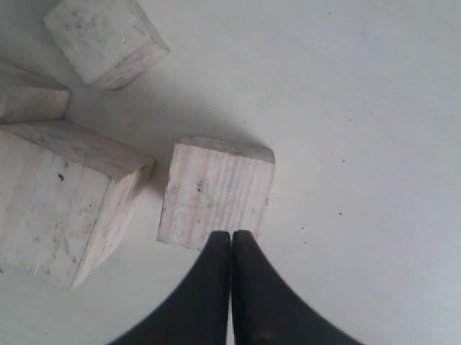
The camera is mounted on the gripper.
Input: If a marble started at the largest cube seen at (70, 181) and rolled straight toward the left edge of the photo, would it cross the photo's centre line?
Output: No
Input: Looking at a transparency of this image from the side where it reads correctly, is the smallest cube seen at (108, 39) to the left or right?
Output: Left
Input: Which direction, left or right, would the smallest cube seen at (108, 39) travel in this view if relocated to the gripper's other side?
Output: Right
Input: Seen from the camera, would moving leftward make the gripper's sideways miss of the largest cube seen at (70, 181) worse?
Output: No
